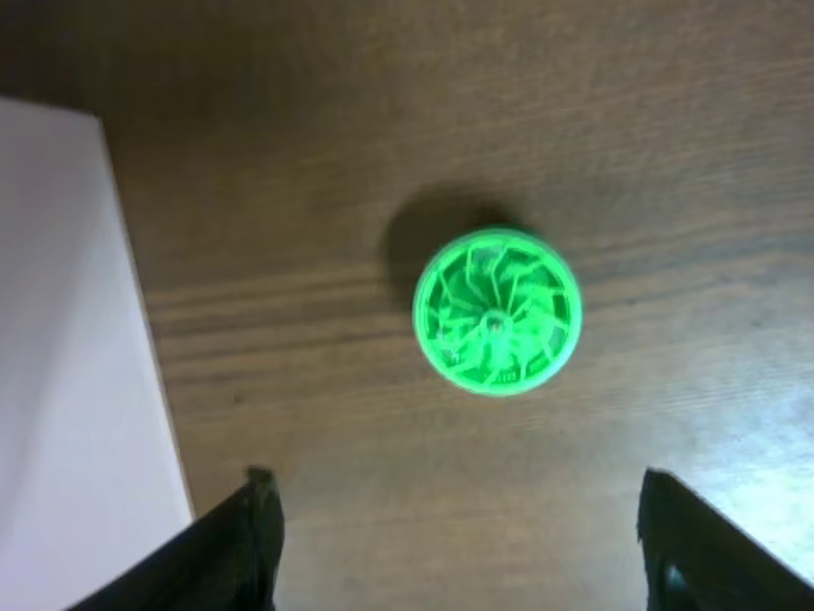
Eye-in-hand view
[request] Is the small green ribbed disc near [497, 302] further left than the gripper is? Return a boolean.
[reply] False
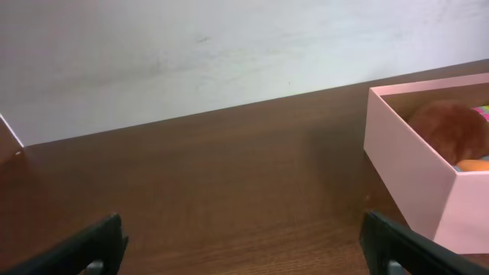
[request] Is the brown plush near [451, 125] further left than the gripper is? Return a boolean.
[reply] False
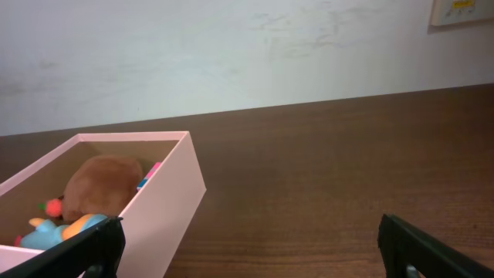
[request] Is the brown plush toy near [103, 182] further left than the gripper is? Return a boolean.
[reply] True
